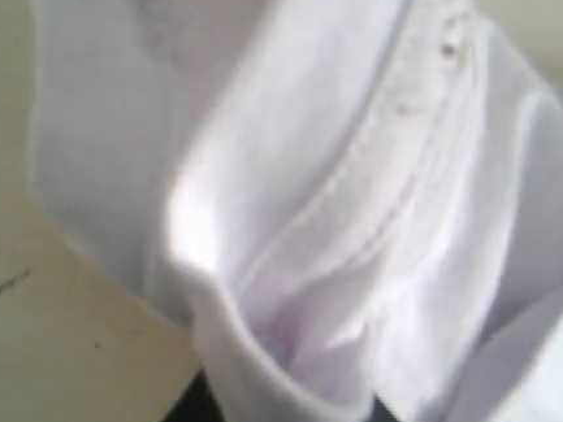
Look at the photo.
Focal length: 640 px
[INFO] distance from the point at (x=30, y=77) to the point at (x=3, y=359) (inches): 3.2
[INFO] the point at (x=30, y=77) z-depth (inches): 6.9
[INFO] the point at (x=65, y=265) observed depth (inches): 7.3
[INFO] the point at (x=514, y=81) range from camera (inches): 7.7
[INFO] true distance the point at (x=480, y=231) to the point at (x=1, y=57) (inches): 5.7
[INFO] camera depth of the point at (x=1, y=57) (inches): 6.8
[INFO] Euclidean distance the point at (x=65, y=265) to the point at (x=514, y=81) (inches): 5.7
